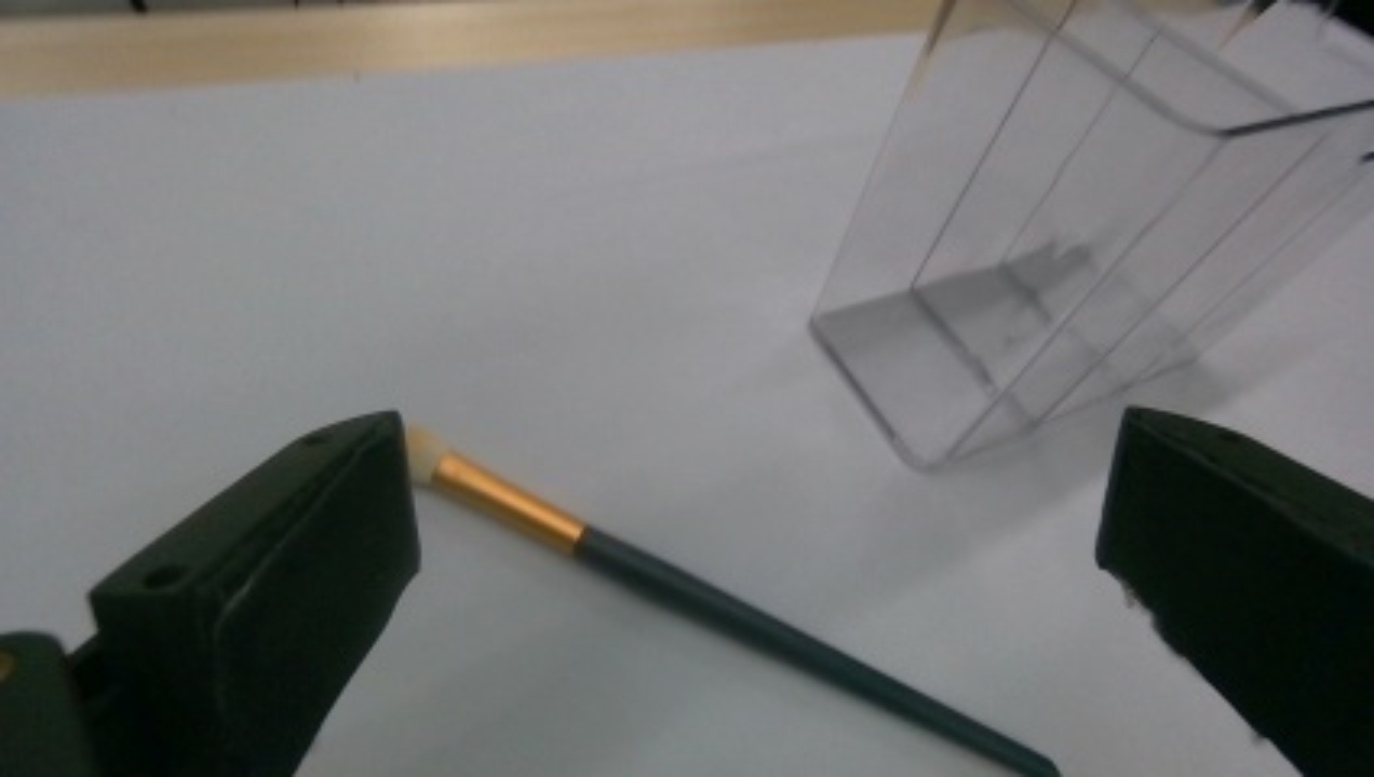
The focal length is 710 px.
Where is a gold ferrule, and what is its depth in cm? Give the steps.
Location: (461, 477)
Edges: (439, 467), (577, 539)
Apparent span = sqrt((577 - 439)^2 + (539 - 467)^2) = 156 px
Real span ≈ 3.6 cm
Depth = focal length * real span / apparent span = 710 * 3.6 / 156 = 16.4 cm
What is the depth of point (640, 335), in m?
0.196
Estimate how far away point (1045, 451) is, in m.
0.195
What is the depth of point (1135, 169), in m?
0.114
